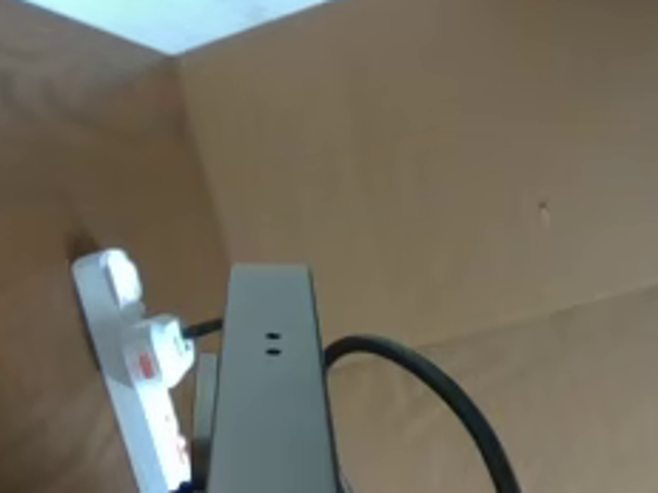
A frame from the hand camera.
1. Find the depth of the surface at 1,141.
24.5 inches
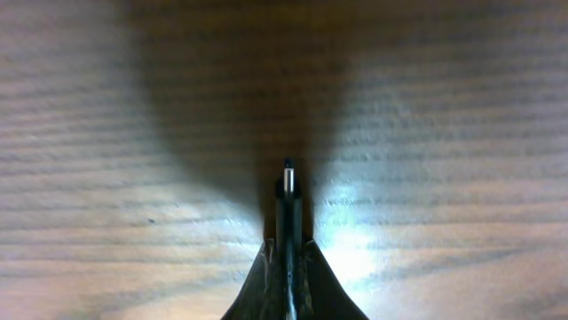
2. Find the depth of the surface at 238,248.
3.8 inches
